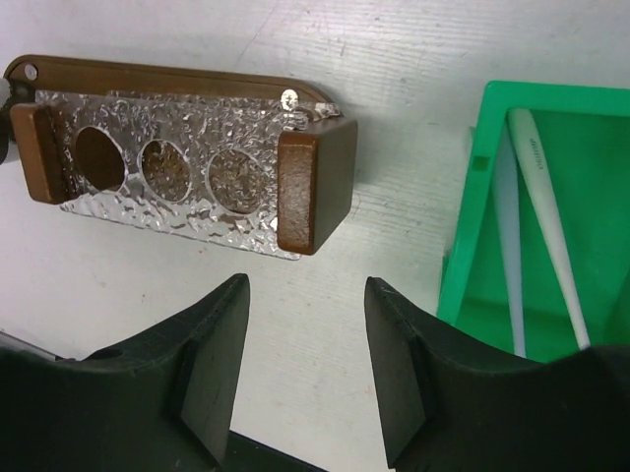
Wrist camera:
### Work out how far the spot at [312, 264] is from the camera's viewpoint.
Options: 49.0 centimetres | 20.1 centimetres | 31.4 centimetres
31.4 centimetres

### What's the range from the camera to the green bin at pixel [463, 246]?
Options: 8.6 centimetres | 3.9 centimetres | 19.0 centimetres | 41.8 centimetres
19.0 centimetres

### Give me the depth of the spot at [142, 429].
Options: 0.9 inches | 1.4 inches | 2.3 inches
2.3 inches

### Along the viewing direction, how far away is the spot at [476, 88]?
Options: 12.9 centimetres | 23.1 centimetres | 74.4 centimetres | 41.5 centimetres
23.1 centimetres

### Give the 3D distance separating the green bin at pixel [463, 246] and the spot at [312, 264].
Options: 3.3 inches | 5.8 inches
5.8 inches

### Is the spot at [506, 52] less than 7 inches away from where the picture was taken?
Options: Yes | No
No

